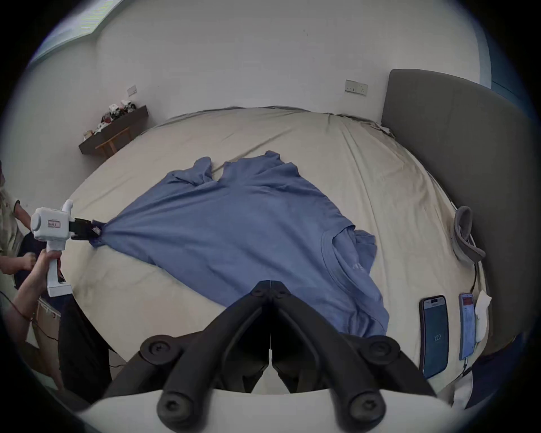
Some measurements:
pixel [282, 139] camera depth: 59 centimeters
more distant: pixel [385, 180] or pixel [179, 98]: pixel [179, 98]
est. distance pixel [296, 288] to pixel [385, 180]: 44 centimeters
